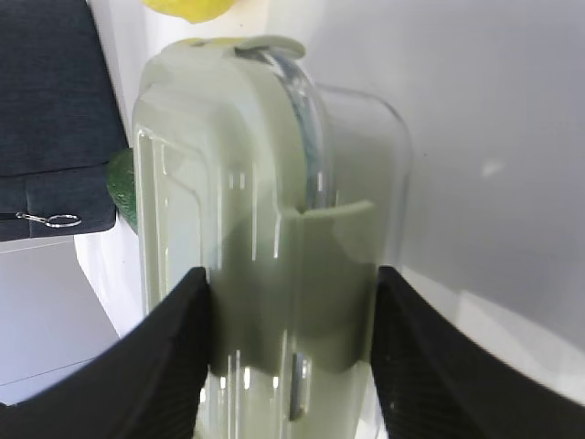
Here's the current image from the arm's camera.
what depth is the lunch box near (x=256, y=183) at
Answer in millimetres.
93 mm
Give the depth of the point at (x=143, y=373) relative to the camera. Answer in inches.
2.8 in
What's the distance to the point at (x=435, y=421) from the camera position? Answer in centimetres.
7.0 cm
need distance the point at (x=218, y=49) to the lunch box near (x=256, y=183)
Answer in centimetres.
3.7 cm
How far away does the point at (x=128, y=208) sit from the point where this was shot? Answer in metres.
0.270 m
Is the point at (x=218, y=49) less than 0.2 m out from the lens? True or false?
True
